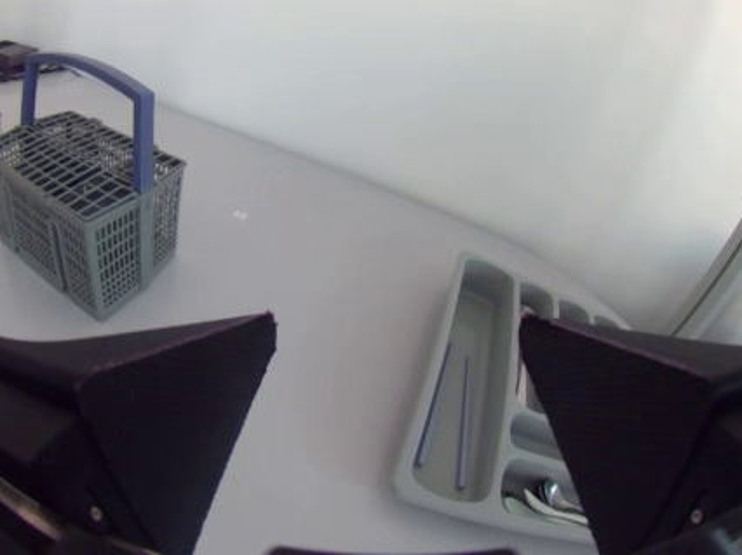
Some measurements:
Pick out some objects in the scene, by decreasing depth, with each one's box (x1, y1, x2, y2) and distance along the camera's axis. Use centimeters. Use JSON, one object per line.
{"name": "gray cutlery tray", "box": [394, 252, 629, 545], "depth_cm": 30.3}
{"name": "metal spoon", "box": [538, 478, 585, 515], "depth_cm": 29.2}

